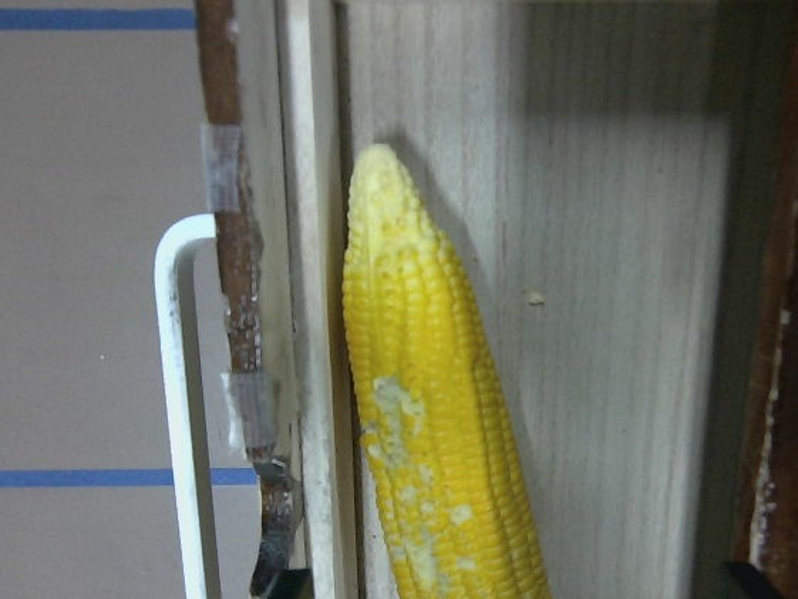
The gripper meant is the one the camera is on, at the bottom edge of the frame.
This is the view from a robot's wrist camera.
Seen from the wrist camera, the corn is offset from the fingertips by 1.9 cm left.
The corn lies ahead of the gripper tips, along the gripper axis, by 2.5 cm.
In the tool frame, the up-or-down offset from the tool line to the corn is 2.8 cm up.
